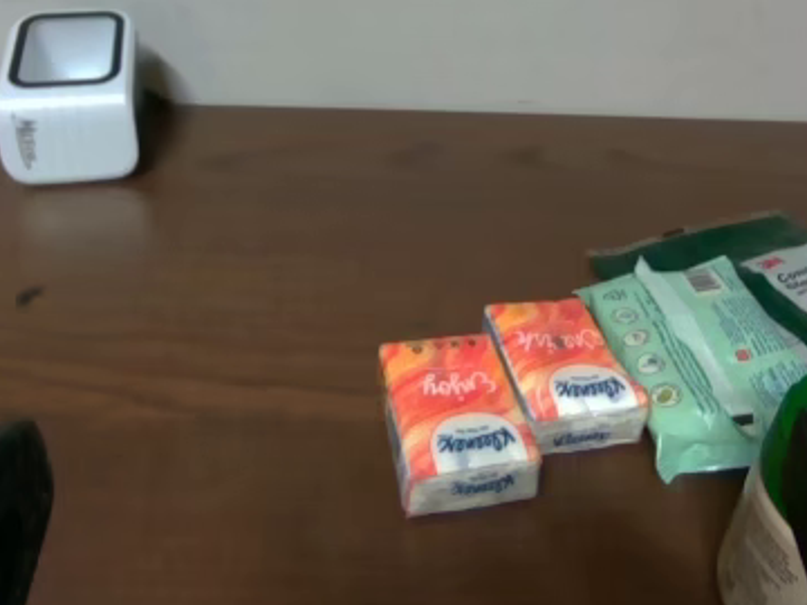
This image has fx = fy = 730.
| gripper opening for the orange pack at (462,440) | 5.2 centimetres |
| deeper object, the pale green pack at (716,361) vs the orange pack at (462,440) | the pale green pack |
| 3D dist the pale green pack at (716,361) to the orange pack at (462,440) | 12.6 centimetres |
